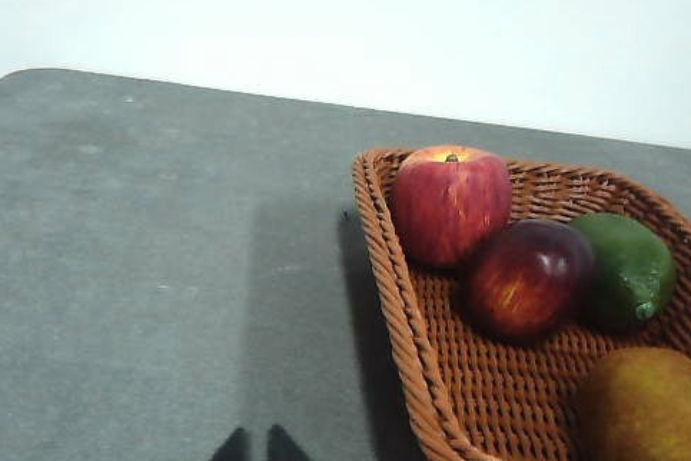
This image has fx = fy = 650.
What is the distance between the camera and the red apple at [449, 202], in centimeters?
36.1 cm.

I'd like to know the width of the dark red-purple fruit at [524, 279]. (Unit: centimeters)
6.7 cm.

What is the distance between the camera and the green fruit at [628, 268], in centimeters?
33.7 cm.

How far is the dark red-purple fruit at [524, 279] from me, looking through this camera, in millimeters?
318 mm.

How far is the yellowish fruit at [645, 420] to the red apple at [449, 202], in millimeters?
159 mm.

